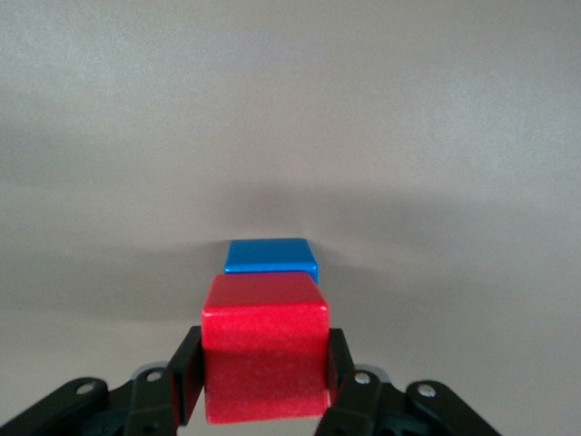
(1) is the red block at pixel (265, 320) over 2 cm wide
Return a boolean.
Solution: True
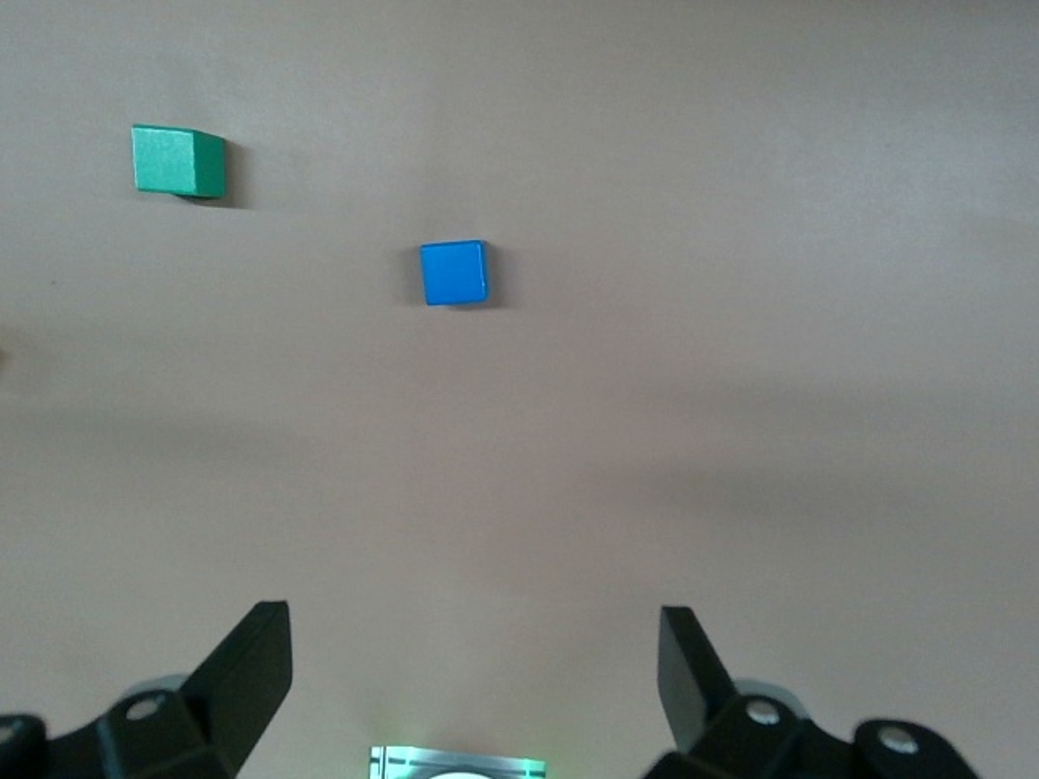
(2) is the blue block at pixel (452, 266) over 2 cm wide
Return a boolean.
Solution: True
